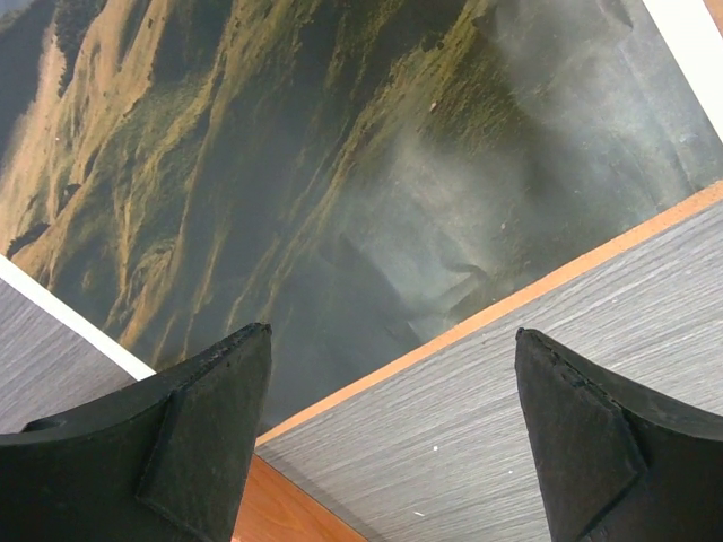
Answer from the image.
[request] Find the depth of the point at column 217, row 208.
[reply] 21.0 cm
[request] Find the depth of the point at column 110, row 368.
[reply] 29.1 cm
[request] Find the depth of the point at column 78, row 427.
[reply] 7.3 cm
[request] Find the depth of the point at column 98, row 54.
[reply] 18.3 cm
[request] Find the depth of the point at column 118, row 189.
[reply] 21.5 cm
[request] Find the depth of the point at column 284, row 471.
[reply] 31.6 cm
